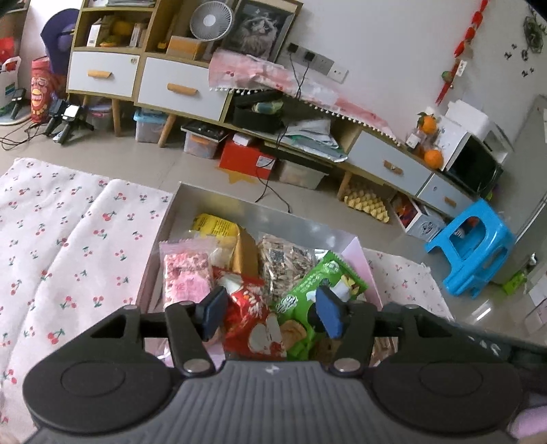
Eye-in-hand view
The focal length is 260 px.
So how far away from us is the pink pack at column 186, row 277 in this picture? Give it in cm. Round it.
Estimated at 17 cm.
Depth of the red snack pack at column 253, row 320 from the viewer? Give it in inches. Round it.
I'd estimate 7 in.
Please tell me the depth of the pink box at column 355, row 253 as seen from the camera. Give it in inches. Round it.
About 13 in from the camera.
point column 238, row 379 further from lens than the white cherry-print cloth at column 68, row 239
nope
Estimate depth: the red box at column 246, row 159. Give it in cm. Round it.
I'd estimate 103 cm.
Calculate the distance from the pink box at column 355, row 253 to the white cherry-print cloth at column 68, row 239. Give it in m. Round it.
0.36 m
